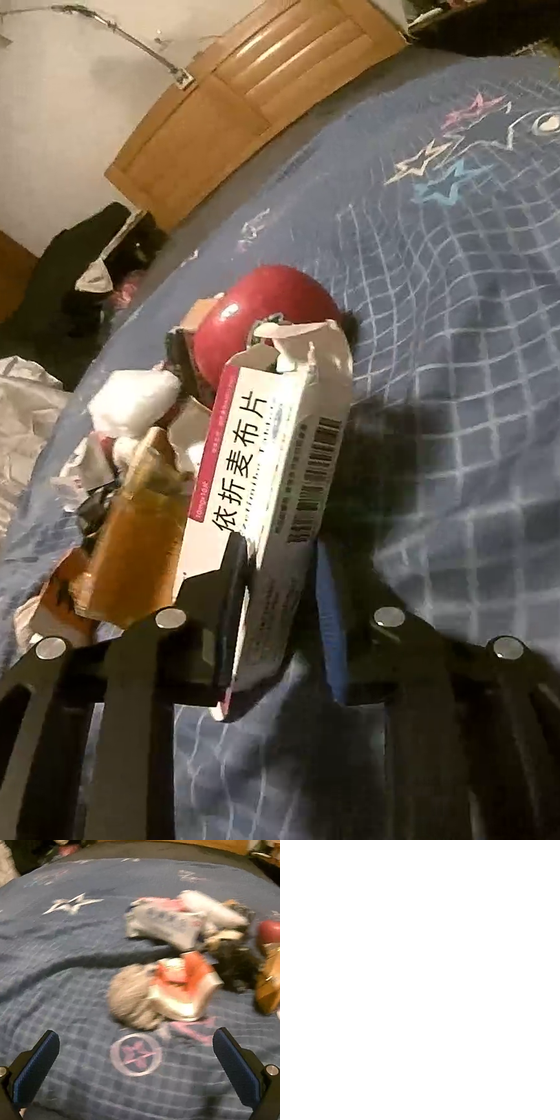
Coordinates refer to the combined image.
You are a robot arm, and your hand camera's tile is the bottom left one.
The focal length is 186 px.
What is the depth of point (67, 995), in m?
0.206
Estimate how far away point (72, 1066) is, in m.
0.151
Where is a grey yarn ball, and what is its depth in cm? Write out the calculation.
Location: (131, 1001)
Edge pixels: (129, 965), (138, 1029)
Span in pixels = √((138 - 129)² + (1029 - 965)²) = 65 px
True span ≈ 6.1 cm
Distance = focal length · true span / span in pixels = 186 · 6.1 / 65 = 17.5 cm
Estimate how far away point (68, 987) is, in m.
0.214
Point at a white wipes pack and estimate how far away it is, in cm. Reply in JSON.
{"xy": [164, 926], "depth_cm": 24.8}
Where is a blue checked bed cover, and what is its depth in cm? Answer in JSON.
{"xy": [43, 968], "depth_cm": 21.2}
